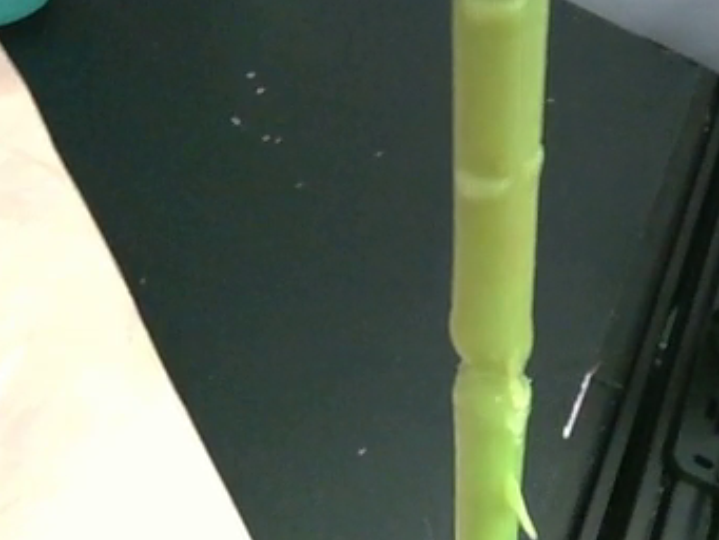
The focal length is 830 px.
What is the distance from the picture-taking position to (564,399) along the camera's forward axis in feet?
1.42

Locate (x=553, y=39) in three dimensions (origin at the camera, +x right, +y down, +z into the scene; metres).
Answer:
(0.144, -0.171, 0.608)

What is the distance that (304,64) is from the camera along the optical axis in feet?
1.79

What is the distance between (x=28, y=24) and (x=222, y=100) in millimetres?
121

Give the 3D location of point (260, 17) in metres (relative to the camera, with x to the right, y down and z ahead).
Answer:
(-0.063, -0.164, 0.563)

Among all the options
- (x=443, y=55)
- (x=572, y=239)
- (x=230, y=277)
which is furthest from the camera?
(x=443, y=55)

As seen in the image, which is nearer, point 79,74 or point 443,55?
point 79,74

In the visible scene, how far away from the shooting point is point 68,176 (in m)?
0.46

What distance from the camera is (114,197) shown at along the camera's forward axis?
0.46 meters

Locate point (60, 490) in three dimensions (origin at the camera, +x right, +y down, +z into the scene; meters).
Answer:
(-0.127, 0.095, 0.367)

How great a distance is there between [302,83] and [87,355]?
0.23 m

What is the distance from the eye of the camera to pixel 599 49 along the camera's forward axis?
61.2cm

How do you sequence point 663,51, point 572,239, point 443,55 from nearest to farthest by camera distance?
point 572,239, point 443,55, point 663,51

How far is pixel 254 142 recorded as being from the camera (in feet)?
1.65

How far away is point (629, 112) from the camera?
0.58 m

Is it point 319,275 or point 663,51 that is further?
point 663,51

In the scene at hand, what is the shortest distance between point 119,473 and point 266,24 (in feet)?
1.03

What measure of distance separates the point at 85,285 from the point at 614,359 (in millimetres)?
282

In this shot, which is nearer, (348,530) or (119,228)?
(348,530)

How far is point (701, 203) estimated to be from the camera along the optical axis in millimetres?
544

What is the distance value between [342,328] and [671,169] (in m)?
0.27

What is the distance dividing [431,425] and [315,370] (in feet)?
0.21

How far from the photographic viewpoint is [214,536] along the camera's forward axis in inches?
14.31
